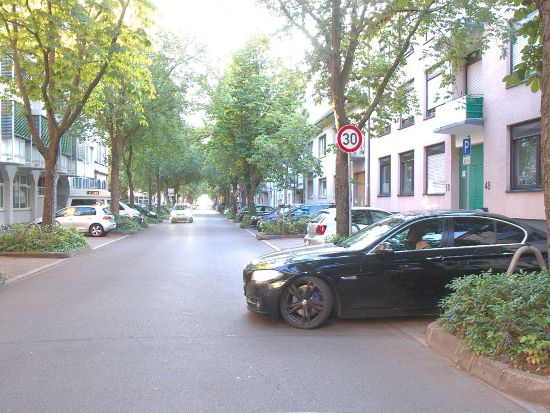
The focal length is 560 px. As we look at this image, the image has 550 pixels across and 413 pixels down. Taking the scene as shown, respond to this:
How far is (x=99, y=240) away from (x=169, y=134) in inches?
610

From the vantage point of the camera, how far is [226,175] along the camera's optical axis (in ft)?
206

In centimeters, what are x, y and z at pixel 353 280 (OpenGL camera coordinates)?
(98, -88, -703)

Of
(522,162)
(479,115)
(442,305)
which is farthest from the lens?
(479,115)

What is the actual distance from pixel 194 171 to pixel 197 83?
151ft

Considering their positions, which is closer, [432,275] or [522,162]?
[432,275]

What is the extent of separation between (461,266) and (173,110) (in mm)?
29332

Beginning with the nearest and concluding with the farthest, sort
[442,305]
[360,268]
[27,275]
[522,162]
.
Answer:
1. [442,305]
2. [360,268]
3. [27,275]
4. [522,162]

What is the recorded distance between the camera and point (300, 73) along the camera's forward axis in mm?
14240

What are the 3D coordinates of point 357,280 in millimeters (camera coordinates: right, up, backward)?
(1035, -887, -7064)

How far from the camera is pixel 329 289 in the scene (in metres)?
7.11

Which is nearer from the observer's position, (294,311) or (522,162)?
(294,311)

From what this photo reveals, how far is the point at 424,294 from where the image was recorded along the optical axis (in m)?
7.17

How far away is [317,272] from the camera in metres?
7.14

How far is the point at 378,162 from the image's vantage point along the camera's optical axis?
98.7 feet

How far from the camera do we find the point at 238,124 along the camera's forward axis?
39749 millimetres

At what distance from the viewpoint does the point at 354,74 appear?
50.1 feet

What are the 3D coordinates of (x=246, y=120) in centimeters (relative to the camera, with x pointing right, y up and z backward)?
(-191, 551, -3789)

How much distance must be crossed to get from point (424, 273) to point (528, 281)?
1.58 metres

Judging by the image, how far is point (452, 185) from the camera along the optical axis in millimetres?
21035

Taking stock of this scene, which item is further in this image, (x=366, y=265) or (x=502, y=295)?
(x=366, y=265)

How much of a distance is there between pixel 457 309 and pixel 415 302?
1.27 m

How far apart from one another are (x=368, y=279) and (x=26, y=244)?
43.2ft
